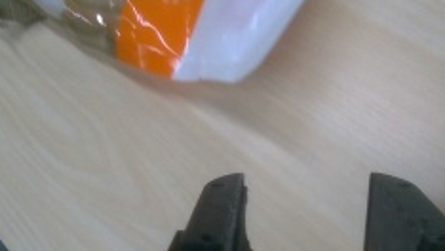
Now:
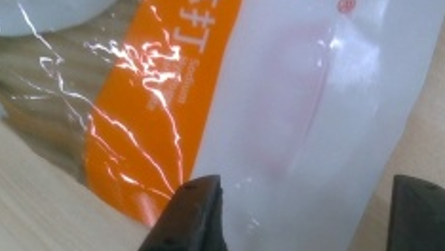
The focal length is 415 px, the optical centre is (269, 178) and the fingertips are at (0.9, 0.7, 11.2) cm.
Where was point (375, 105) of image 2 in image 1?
out of view
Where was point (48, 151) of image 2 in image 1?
[89, 35]
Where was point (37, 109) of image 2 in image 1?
[88, 0]
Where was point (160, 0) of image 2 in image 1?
out of view
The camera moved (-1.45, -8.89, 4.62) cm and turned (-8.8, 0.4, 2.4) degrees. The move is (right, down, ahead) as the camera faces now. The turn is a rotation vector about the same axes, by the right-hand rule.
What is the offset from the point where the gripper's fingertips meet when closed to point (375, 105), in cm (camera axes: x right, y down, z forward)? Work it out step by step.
Match in image 1: out of view, so can't triangulate
Depth ≈ 12.2 cm
Right of the camera = (x − centre x) × depth ÷ focal length = (375 − 269) × 12.2 ÷ 415 = 3.1 cm
Down from the camera = (y − centre y) × depth ÷ focal length = (105 − 178) × 12.2 ÷ 415 = -2.1 cm
From the fingertips = (right, down, depth) − fingertips = (3.1, -2.1, 12.2) − (0.9, 0.7, 11.2) = (2.2, -2.8, 1.0) cm
Is that point where the fingertips would close? no
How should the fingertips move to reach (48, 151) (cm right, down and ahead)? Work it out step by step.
Match in image 1: (89, 35)
Lens distortion: small
With the camera's turn undone = (89, 35) rotated by (8.8, -0.4, -2.4) degrees = (66, -33)
Disparity in y = -33 − 151 = -184 px
Pixels from centre = -33 − 178 = -211 px
Depth = (focal length × move down − pixels from centre × move ahead) ÷ disparity = (415 × (-8.89) − (-211) × 4.62) ÷ (-184) = (-3689.35 − (-974.82)) ÷ (-184) = -2714.53 ÷ (-184) = 14.8 cm
Right of the camera = (x − centre x) × depth ÷ focal length = (48 − 269) × 14.8 ÷ 415 = -7.9 cm
Down from the camera = (y − centre y) × depth ÷ focal length = (151 − 178) × 14.8 ÷ 415 = -1.0 cm
From the fingertips = (right, down, depth) − fingertips = (-7.9, -1.0, 14.8) − (0.9, 0.7, 11.2) = (-8.8, -1.7, 3.6) cm
Is that point where the fingertips would close? no
